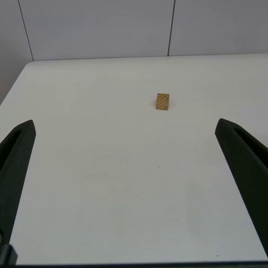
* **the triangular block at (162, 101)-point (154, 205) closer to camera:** point (154, 205)
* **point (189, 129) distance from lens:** 46 cm
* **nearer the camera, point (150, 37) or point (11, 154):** point (11, 154)
